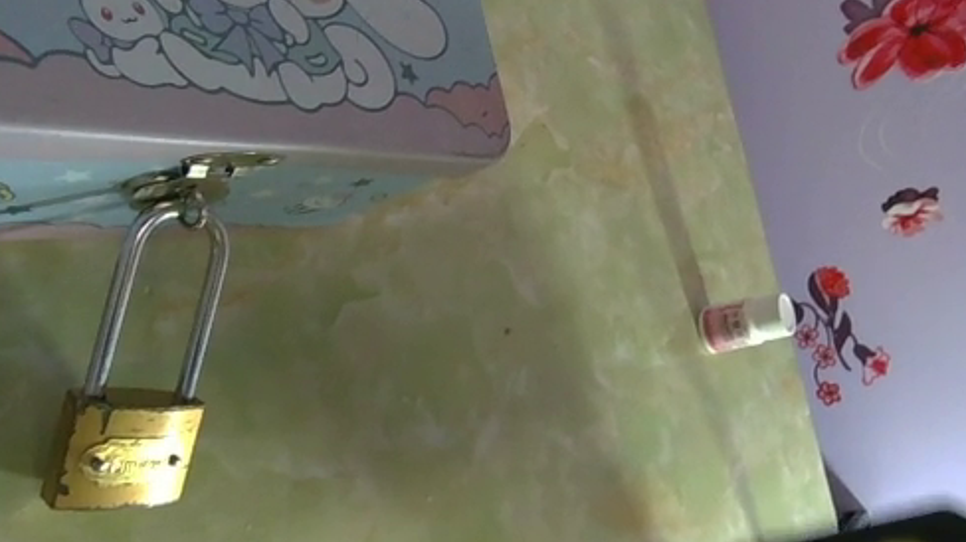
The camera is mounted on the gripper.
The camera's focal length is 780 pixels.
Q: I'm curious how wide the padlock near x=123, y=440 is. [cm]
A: I'd estimate 2.4 cm.
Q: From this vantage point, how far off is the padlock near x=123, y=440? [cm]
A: I'd estimate 17.4 cm.
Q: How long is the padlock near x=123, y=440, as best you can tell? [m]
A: Maybe 0.072 m.
